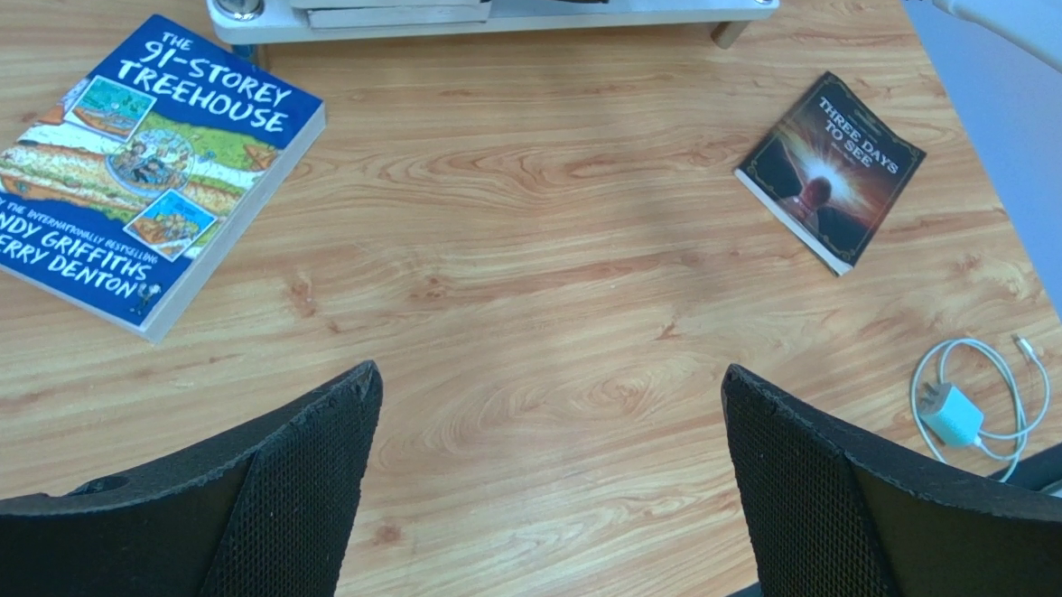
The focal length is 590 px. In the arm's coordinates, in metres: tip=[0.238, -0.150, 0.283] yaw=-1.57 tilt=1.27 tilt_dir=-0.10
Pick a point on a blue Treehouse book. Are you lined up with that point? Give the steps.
Blue Treehouse book: pixel (137, 169)
Going straight down, the gripper lands at: (424, 473)
Offset right in the image ≈ -0.201 m
Offset up in the image ≈ 0.175 m
Image right, in the arm's axes = (cos(yaw), sin(yaw)) = (cos(-1.57), sin(-1.57)) = (0.001, -1.000)
Image up, in the arm's axes = (-sin(yaw), cos(yaw)) = (1.000, 0.001)
Move = offset right · image right + offset up · image up = -0.201 · (0.001, -1.000) + 0.175 · (1.000, 0.001) = (0.175, 0.201) m
Goal = tip + move = (0.238, -0.150) + (0.175, 0.201) = (0.413, 0.051) m
Distance to move = √(0.175² + 0.201²) = 0.267 m
Lined up (within 0.02 m)? 0.267 ≥ 0.02, so no
